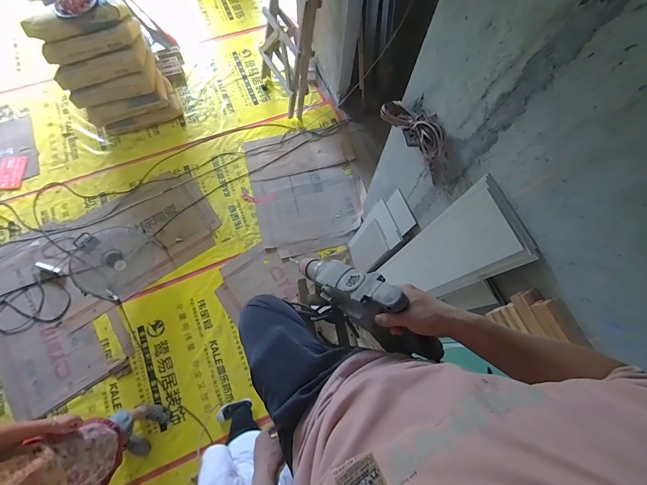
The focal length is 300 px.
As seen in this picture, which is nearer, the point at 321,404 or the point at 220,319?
the point at 321,404

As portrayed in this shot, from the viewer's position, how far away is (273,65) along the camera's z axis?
8.067 feet

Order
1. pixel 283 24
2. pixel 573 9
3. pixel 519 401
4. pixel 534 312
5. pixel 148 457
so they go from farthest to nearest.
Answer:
pixel 283 24 → pixel 148 457 → pixel 534 312 → pixel 573 9 → pixel 519 401

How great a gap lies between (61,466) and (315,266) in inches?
55.44

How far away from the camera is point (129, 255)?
2.097 metres

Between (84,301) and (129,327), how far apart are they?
42.0cm

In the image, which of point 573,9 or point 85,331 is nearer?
point 573,9

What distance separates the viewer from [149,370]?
1967 millimetres

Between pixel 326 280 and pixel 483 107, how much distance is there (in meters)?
0.722

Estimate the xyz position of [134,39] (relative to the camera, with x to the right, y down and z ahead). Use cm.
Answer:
(-137.9, -147.3, 217.0)

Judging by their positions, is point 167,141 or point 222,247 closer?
point 222,247

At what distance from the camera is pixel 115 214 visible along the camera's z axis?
2295 millimetres

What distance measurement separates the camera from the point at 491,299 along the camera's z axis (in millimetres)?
1153

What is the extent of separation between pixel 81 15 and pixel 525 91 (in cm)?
268.7

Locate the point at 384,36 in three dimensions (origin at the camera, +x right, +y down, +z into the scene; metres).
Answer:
(0.447, -1.512, 2.188)

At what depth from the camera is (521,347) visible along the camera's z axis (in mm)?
423

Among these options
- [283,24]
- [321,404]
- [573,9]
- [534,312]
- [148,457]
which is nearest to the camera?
[321,404]

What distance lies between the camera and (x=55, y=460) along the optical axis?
115.4 cm

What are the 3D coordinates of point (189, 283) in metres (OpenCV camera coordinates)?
(-0.988, 0.303, 2.192)

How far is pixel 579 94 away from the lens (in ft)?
2.128

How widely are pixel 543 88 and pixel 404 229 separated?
94.1cm

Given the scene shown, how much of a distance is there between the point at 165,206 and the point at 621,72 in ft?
8.353

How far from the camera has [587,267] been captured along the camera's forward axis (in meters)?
0.780
